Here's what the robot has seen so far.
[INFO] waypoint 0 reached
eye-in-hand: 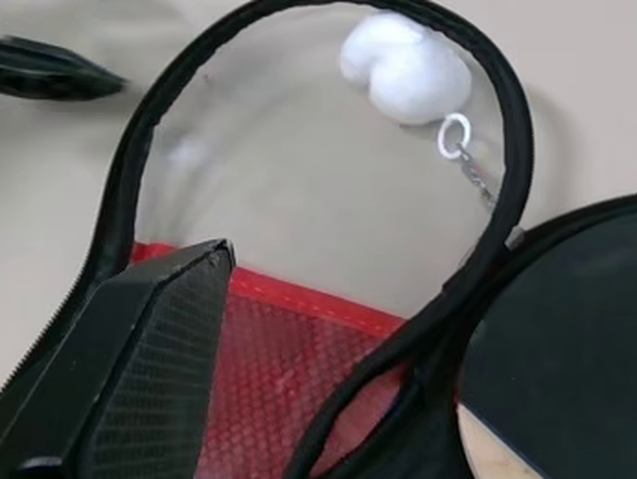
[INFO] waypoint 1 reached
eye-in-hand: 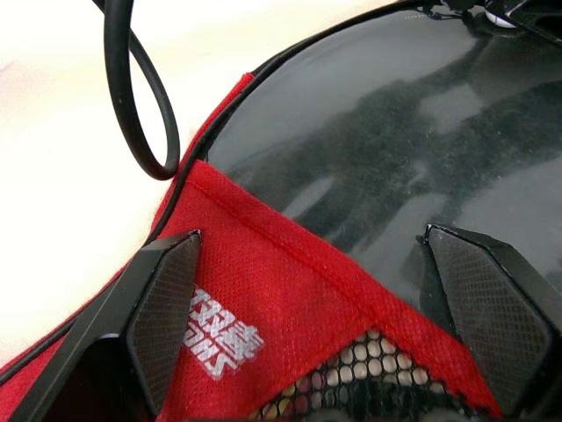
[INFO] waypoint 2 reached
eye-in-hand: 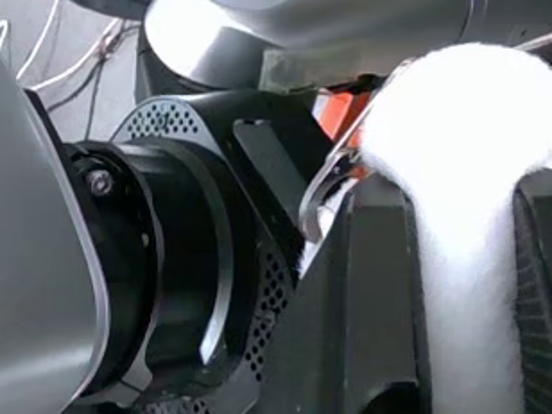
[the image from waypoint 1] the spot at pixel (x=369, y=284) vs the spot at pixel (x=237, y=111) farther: spot at pixel (x=237, y=111)
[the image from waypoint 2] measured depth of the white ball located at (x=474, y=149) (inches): 3.3
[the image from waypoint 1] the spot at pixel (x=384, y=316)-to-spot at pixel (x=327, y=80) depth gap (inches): 1.9
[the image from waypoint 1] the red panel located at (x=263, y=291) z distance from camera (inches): 3.8
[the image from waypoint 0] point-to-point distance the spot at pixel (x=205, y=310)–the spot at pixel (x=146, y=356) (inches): 0.9
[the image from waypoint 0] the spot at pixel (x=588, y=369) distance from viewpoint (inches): 9.6
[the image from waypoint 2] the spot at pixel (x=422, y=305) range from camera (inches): 2.8
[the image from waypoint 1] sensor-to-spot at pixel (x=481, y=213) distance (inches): 4.1
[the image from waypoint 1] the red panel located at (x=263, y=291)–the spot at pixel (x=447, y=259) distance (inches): 1.9
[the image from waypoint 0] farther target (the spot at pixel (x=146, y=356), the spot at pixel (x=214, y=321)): spot at pixel (x=214, y=321)
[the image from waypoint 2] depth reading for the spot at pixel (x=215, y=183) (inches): 8.0
